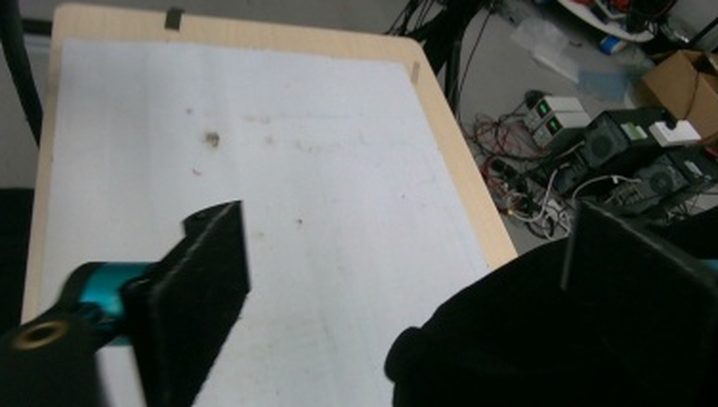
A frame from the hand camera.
> What's the distance from my viewpoint to the surface at (682, 29)? (in cm)
267.5 centimeters
> What's the distance from my viewpoint to the surface at (365, 98)? (in cm)
66.4 centimeters
> What's the distance from my viewpoint to the surface at (119, 386)? (in cm)
36.0 centimeters
> What's the distance from my viewpoint to the surface at (96, 21)? (in cm)
58.8 centimeters
